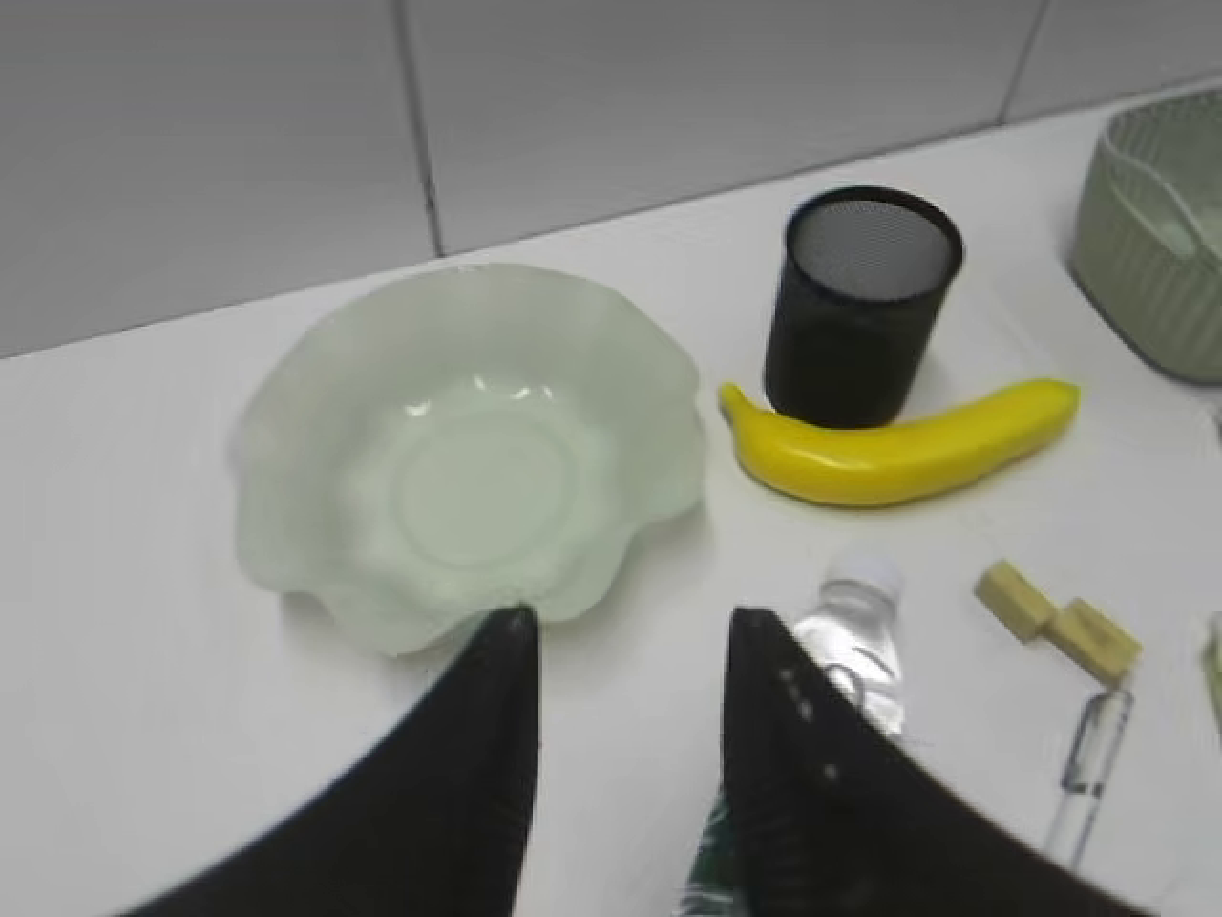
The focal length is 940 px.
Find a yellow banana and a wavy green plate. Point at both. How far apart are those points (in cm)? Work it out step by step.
Yellow banana: pixel (898, 446), depth ≈ 43.9 cm
Wavy green plate: pixel (463, 453), depth ≈ 47.9 cm
Difference in the image plane ≈ 21.0 cm
Depth difference = 47.9 - 43.9 = 4.0 cm
Straight-line distance = √(difference in the image plane² + depth difference²) = √(21.0² + 4.0²) = 21.4 cm
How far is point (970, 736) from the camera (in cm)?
38.5
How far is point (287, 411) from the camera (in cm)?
44.3
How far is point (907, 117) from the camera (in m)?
0.61
